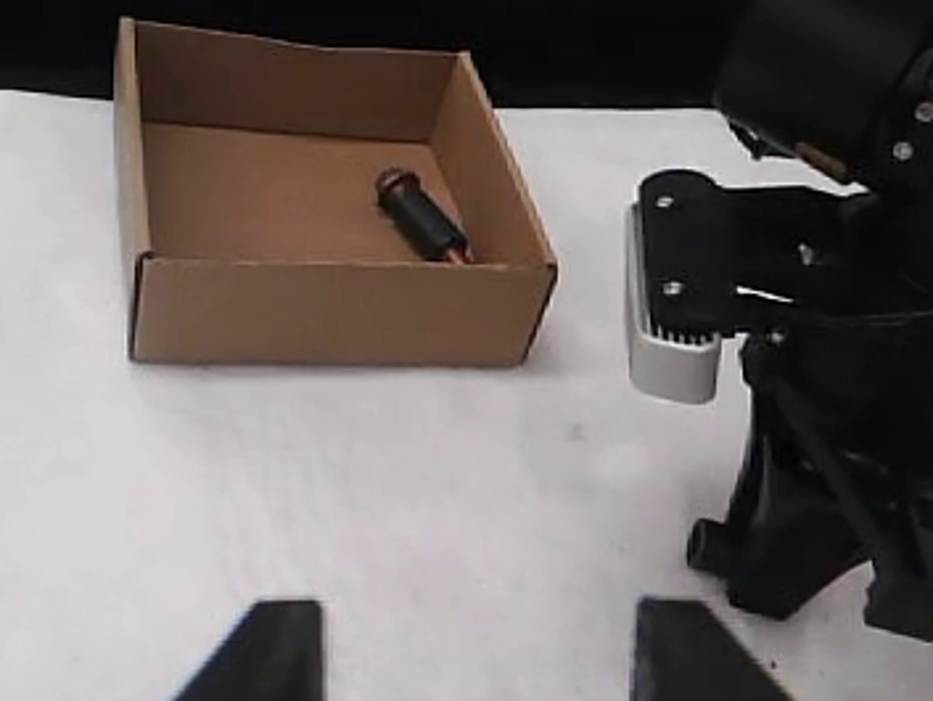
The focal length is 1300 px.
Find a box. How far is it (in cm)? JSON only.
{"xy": [336, 313], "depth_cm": 46.4}
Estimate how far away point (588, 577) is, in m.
0.44
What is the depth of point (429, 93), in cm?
58.4
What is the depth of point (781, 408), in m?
0.39
